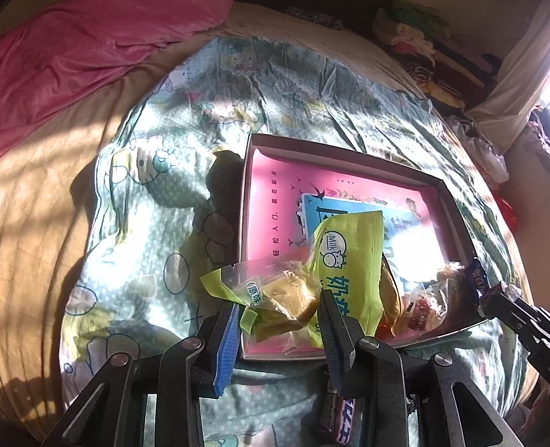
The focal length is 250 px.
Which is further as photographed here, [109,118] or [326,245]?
[109,118]

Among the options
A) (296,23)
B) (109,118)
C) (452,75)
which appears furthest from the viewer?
(452,75)

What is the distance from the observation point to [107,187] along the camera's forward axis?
202 millimetres

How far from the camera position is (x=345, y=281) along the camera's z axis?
0.117 meters

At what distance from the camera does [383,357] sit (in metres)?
0.066

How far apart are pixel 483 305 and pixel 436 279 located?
8.2cm

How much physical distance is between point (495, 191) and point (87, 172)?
1763 mm

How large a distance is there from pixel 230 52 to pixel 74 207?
451 mm

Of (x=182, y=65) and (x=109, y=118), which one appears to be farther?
(x=182, y=65)

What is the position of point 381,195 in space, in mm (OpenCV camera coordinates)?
(137, -36, 299)

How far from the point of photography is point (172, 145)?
262 millimetres

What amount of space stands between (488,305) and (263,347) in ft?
0.637

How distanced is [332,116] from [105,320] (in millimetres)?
411

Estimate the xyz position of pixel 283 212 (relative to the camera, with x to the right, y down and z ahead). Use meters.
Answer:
(0.009, -0.011, 0.248)

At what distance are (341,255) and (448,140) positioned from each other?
0.697 meters

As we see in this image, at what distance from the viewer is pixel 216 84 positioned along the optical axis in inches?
14.65

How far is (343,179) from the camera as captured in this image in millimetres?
298

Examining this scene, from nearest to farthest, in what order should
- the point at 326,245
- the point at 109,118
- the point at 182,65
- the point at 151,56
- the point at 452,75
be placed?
the point at 326,245
the point at 109,118
the point at 182,65
the point at 151,56
the point at 452,75

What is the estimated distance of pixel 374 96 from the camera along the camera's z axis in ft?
1.551

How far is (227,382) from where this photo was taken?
7.3 cm

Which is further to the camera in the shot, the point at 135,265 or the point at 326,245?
the point at 135,265

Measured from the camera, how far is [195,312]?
0.169 m

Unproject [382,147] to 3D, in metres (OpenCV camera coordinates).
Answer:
(0.179, -0.129, 0.377)
